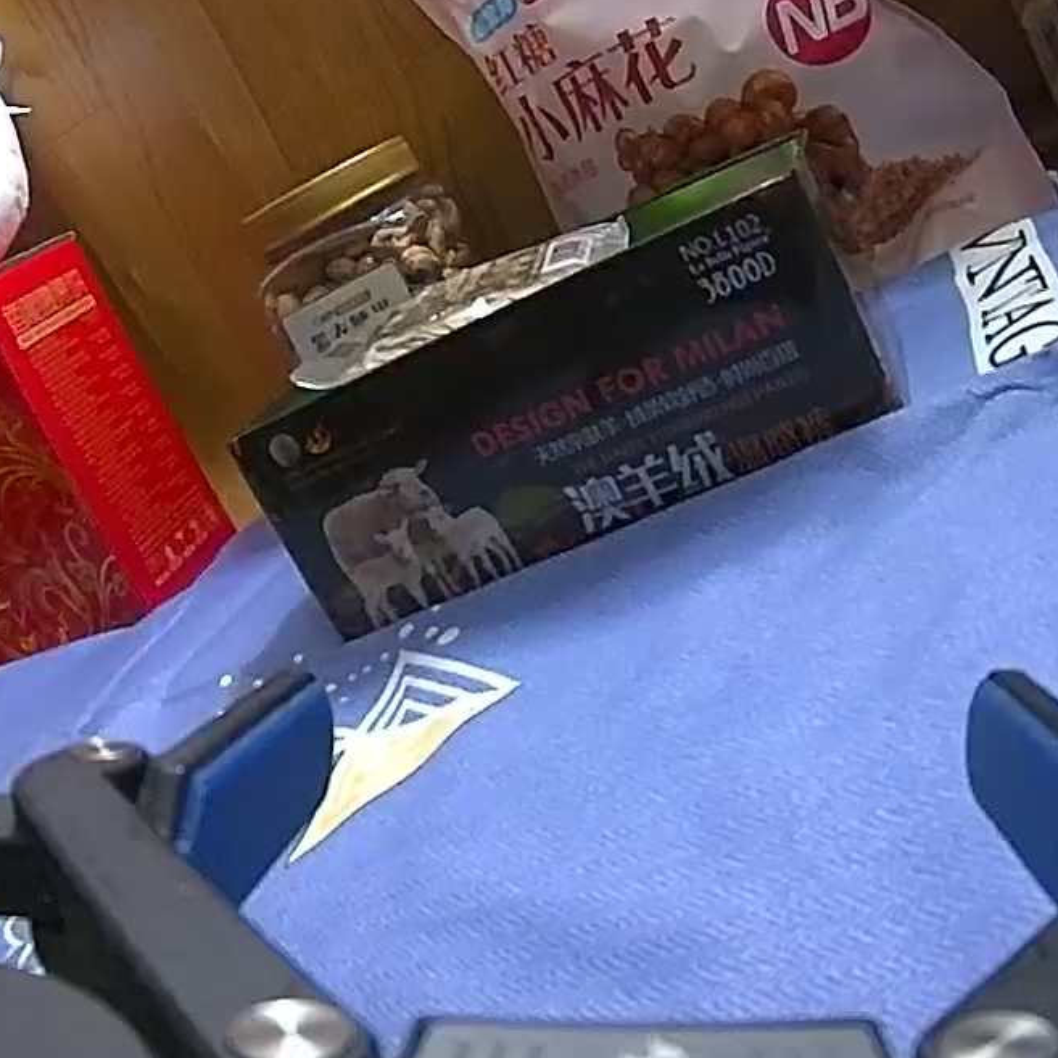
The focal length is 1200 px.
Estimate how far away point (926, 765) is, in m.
0.211
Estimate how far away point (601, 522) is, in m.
0.343
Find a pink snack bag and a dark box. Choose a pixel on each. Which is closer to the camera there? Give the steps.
Pink snack bag: at (680, 7), depth ≈ 41.8 cm
Dark box: at (680, 364), depth ≈ 32.2 cm
Compare the depths: 32.2 < 41.8
Answer: dark box
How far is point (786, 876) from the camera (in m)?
0.202
